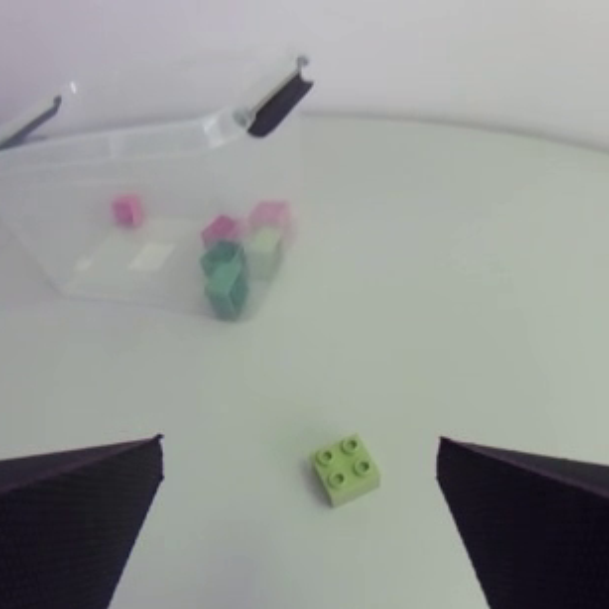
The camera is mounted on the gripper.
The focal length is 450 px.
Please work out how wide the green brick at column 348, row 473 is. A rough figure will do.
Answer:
31 mm
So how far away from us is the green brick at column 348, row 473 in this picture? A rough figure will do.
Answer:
251 mm
